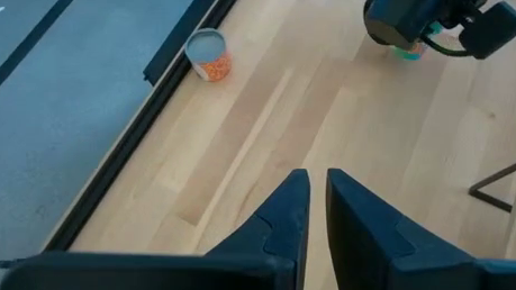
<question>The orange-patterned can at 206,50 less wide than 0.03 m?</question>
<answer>no</answer>
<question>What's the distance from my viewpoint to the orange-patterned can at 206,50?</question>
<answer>56.8 cm.</answer>
